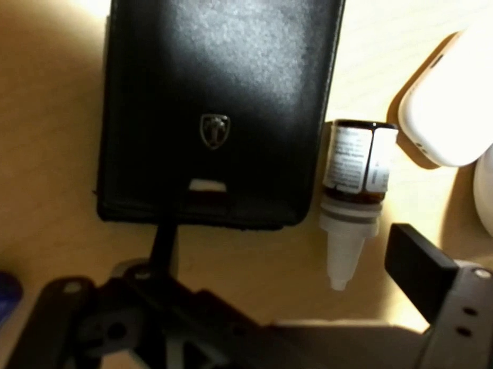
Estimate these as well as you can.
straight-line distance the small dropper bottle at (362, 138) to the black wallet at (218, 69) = 67 mm
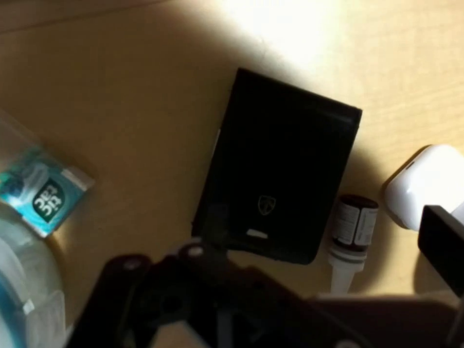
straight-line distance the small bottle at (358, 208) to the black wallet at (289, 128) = 72 mm
